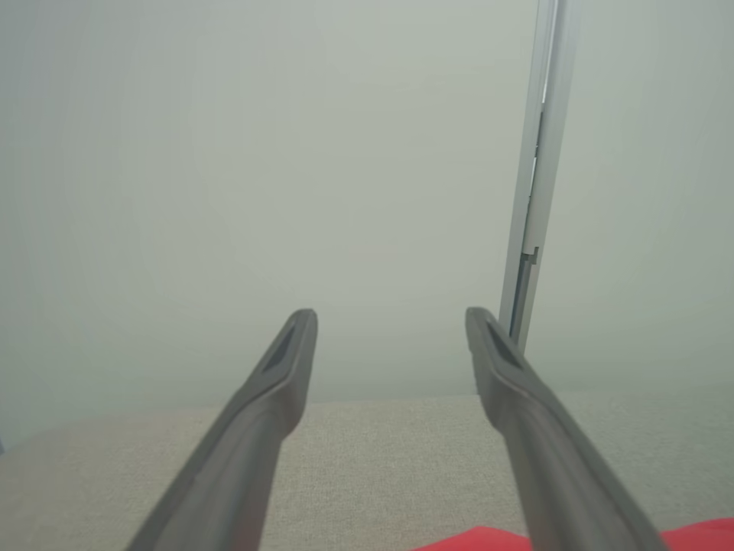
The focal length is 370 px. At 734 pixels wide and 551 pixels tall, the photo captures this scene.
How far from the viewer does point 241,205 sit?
0.630 m

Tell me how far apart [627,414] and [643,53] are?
611mm

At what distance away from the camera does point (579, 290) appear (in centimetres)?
72.2

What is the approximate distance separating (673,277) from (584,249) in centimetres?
22.8

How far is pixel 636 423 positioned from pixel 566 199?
425 mm

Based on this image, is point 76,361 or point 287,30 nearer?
point 287,30

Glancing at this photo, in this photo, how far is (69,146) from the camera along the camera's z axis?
58.6 centimetres

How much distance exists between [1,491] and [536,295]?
0.781 metres

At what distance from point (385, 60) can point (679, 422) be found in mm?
633

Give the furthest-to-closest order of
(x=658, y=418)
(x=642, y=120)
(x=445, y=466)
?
(x=642, y=120), (x=658, y=418), (x=445, y=466)

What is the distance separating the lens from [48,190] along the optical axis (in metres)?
0.598

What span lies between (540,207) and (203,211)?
586mm

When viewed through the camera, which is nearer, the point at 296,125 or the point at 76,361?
the point at 296,125

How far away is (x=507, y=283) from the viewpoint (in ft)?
2.322

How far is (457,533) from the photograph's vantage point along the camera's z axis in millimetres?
259

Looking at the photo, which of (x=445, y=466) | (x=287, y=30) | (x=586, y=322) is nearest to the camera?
(x=445, y=466)

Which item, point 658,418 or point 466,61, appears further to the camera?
point 466,61

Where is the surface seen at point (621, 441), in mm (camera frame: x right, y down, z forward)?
(261, 171, 354)

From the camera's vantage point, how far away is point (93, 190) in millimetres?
605

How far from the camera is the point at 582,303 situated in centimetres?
72.9

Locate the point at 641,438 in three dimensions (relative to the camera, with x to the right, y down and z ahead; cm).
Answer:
(28.5, 17.0, 35.6)

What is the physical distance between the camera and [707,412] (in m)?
0.409

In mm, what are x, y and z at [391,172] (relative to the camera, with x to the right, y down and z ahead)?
(42, -172, 635)
